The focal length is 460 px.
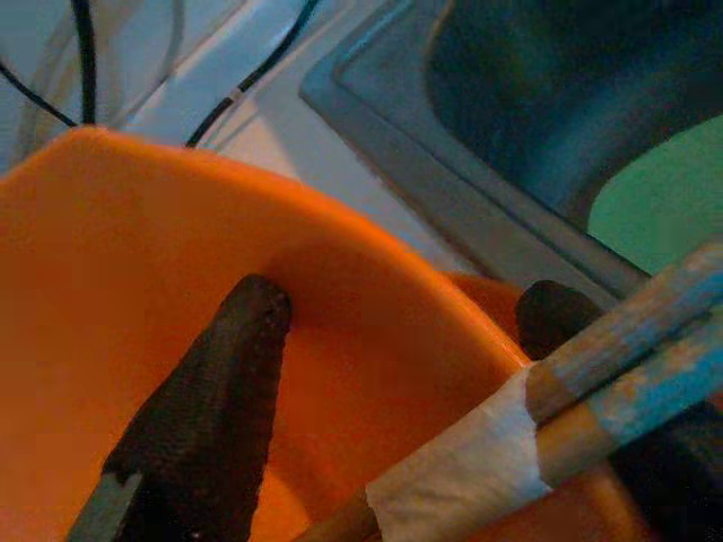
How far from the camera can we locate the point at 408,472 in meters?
0.062

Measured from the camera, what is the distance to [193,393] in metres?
0.064

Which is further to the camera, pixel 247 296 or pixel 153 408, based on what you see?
pixel 247 296

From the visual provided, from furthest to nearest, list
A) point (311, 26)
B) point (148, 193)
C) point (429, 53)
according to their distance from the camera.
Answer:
point (311, 26) → point (429, 53) → point (148, 193)

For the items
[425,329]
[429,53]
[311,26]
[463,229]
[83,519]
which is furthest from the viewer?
[311,26]

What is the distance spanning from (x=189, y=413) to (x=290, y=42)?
1.026 feet

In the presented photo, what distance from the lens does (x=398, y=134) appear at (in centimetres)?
21.8

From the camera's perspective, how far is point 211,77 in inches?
12.20

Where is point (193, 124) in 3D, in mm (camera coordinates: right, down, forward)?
(-120, -102, 316)

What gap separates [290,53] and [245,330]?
0.287 m

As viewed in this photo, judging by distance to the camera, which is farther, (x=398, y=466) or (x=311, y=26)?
(x=311, y=26)

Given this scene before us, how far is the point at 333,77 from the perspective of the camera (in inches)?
10.56

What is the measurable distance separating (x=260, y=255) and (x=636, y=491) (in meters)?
0.073

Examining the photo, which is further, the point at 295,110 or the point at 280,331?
the point at 295,110

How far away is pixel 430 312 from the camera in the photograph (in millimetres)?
71

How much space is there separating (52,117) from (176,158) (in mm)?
250

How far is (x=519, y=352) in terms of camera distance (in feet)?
0.214

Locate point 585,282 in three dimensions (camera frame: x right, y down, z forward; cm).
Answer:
(6.6, 0.4, 13.6)

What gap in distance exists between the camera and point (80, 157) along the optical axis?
103 millimetres

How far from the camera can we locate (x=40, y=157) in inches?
4.24

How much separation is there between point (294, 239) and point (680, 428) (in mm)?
65

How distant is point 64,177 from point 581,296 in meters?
0.115

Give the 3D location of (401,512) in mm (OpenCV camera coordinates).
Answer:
(5, 33, 62)
